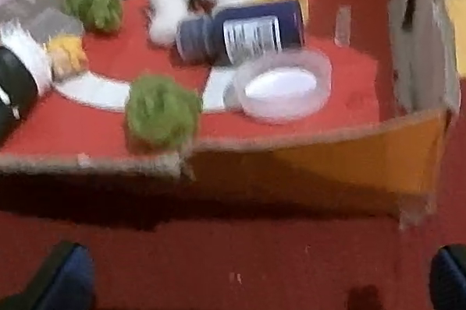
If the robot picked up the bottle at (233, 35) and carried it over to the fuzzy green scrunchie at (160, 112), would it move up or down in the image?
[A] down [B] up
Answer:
[A]
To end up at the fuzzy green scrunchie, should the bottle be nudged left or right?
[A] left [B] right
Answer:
[A]
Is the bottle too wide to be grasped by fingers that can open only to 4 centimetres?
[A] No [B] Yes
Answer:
[A]
